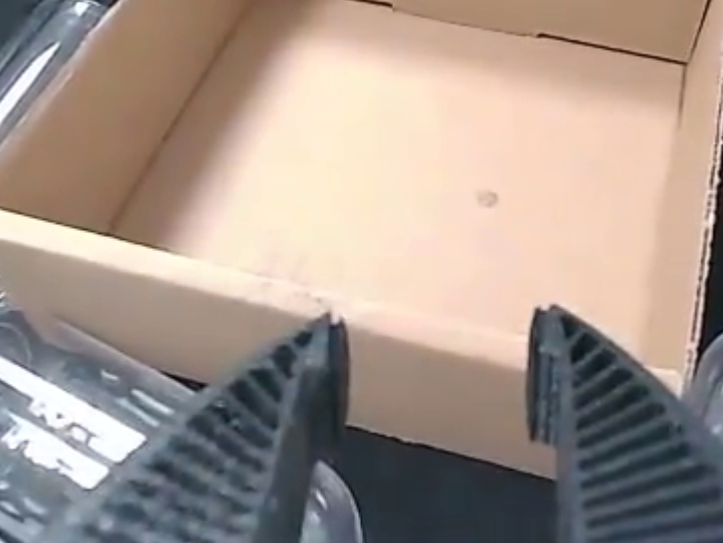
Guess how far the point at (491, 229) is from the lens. 9.9 in.
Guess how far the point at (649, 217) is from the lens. 9.7 in.
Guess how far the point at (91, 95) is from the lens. 9.3 in.
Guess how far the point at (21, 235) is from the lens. 7.6 in.
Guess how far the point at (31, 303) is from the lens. 8.4 in.
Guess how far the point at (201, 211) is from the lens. 10.4 in.
